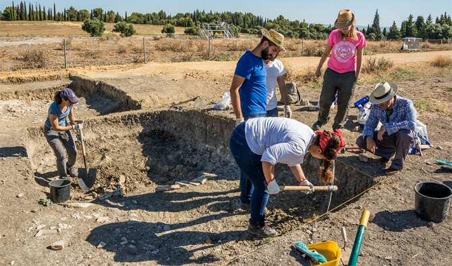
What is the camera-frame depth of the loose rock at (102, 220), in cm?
513.3
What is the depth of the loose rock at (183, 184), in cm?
646.1
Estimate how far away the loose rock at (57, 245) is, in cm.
432.4
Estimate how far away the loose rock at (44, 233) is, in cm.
461.7
